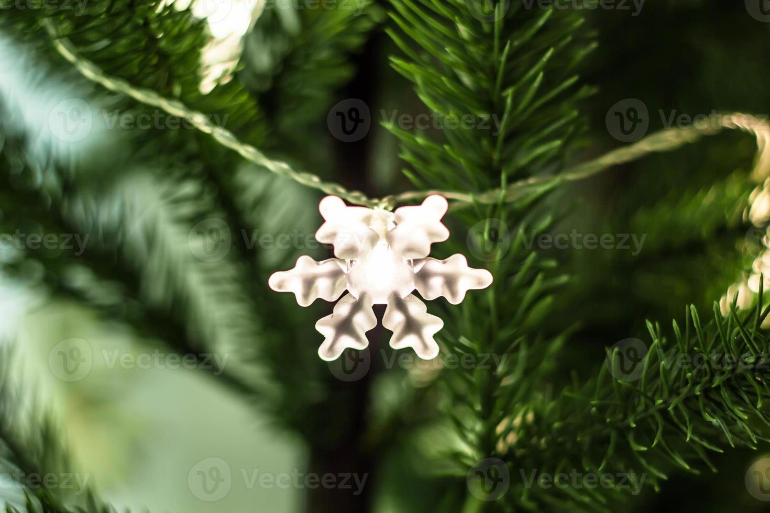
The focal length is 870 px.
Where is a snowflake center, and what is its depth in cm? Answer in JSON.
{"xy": [380, 275], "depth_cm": 16.5}
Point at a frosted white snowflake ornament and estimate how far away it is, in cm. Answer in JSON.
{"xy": [380, 275], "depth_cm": 16.5}
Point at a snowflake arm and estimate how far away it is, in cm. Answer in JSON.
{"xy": [312, 280], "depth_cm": 16.8}
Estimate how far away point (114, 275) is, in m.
0.217
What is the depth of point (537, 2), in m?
0.169
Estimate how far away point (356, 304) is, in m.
0.169
